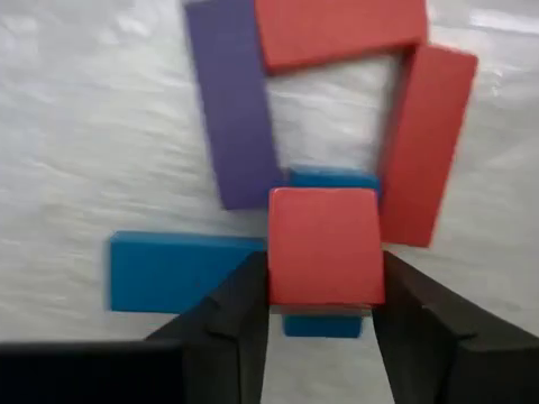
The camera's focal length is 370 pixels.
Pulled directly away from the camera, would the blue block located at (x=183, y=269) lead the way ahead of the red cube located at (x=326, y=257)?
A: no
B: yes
B: yes
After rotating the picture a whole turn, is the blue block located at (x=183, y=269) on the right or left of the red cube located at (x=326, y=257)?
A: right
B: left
B: left
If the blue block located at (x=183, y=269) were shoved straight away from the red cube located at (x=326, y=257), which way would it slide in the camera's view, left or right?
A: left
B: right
A: left
